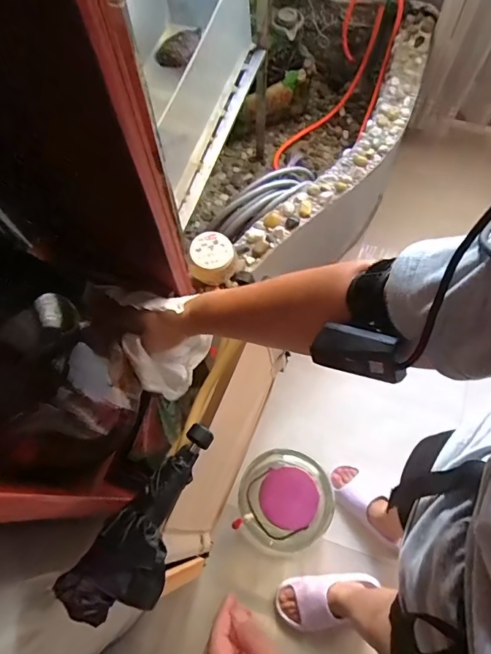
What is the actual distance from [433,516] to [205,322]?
11.40 inches

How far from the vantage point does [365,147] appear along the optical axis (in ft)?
3.938

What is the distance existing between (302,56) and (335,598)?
174.8 centimetres

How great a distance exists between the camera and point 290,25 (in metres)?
1.464

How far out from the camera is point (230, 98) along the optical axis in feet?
3.920

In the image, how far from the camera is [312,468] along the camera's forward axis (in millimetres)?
950

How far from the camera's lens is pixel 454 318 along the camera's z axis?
0.253 m

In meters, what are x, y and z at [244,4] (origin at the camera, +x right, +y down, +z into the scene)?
(-0.003, -0.876, 1.124)

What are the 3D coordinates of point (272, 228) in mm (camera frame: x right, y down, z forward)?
(70, -259, 1095)

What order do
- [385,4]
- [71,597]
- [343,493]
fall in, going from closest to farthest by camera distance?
[71,597], [343,493], [385,4]

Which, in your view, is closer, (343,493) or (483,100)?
(343,493)

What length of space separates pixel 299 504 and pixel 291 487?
0.039 meters

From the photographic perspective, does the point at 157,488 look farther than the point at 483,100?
No

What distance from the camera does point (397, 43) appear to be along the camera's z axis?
1360 millimetres

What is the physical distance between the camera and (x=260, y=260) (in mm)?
1062

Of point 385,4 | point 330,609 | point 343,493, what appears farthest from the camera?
point 385,4

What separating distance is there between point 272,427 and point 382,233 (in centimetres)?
108.2

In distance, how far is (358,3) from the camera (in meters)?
1.520

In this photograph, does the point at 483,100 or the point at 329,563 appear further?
the point at 483,100

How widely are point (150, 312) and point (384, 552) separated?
1018 millimetres

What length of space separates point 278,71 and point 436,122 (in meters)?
0.711

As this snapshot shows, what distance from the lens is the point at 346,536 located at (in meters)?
1.112

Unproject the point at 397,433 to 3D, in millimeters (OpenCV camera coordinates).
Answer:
(418, 292, 1139)
